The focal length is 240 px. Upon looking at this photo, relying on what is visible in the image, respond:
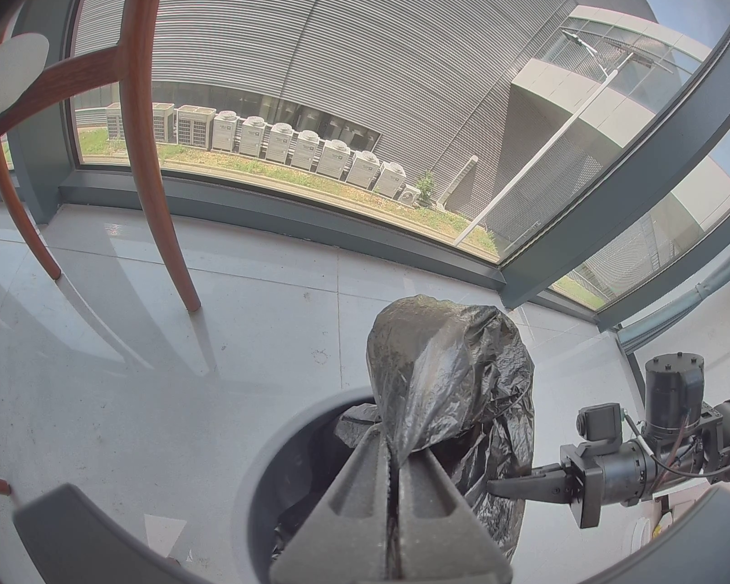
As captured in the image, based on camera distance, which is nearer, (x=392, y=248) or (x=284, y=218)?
(x=284, y=218)

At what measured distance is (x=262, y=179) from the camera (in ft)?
1.686

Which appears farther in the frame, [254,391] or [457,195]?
[457,195]

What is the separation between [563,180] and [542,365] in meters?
0.658

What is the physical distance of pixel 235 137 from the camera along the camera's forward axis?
0.424 m

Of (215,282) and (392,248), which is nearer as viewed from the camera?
(215,282)

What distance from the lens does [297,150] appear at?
1.552 feet

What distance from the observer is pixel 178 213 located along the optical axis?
44.0cm

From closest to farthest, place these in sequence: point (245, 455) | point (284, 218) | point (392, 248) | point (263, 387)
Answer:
1. point (245, 455)
2. point (263, 387)
3. point (284, 218)
4. point (392, 248)

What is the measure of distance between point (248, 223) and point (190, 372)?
0.334m

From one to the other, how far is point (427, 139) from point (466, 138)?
0.094 metres

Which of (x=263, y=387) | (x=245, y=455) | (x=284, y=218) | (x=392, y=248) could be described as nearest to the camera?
(x=245, y=455)

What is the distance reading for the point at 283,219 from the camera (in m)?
0.512

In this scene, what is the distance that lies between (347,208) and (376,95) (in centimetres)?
27.9

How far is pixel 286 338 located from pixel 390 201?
42.7 centimetres

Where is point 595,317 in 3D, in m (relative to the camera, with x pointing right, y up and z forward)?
(1.773, -0.170, 1.314)

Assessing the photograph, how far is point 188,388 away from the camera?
305 mm

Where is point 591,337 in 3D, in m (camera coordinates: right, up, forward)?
(1.582, -0.297, 1.194)

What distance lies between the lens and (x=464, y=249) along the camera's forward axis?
761 millimetres

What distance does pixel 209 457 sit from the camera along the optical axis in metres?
0.265

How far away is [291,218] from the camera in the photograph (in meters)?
0.519

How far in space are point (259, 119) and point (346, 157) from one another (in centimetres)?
20.5

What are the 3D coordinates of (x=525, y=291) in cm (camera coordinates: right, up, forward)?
(57.1, 0.8, 73.4)
